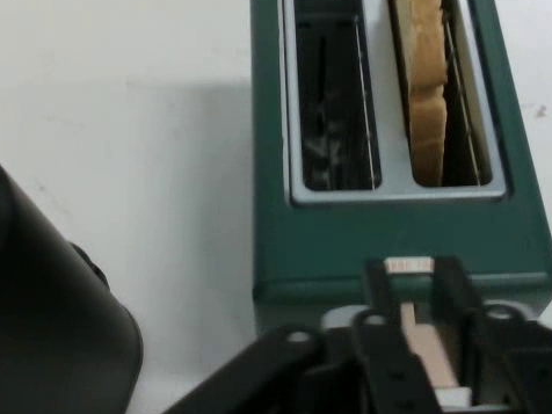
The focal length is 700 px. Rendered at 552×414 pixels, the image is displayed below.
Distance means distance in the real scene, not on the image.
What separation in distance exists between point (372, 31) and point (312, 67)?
0.075 m

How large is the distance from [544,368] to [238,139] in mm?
410

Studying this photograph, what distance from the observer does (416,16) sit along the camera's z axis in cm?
28.4

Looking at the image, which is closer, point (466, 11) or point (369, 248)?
point (369, 248)

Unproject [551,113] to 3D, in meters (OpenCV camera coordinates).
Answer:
(0.205, -0.070, 0.520)

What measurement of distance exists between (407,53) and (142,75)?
0.289 meters

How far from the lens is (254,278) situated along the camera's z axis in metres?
0.293

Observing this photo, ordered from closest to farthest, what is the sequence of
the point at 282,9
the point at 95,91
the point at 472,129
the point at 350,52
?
the point at 472,129 < the point at 282,9 < the point at 350,52 < the point at 95,91

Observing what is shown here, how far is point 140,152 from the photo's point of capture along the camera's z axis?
0.511m

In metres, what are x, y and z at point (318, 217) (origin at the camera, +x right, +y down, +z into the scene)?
(0.018, 0.004, 0.297)

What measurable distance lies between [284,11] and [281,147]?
84 mm

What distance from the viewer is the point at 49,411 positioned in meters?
0.319

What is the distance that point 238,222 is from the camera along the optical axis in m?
0.480

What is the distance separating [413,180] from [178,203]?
22.4 centimetres

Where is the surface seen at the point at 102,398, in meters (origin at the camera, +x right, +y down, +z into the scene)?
(-0.091, 0.101, 0.374)

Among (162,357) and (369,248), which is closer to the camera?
(369,248)

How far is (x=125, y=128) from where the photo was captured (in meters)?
0.522

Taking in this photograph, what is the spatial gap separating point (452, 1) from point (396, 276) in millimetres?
162

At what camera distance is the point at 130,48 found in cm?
56.1

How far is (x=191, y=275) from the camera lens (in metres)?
0.460

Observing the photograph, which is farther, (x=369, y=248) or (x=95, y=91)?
(x=95, y=91)

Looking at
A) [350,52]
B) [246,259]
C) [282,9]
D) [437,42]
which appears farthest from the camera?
[246,259]

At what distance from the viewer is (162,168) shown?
1.652ft
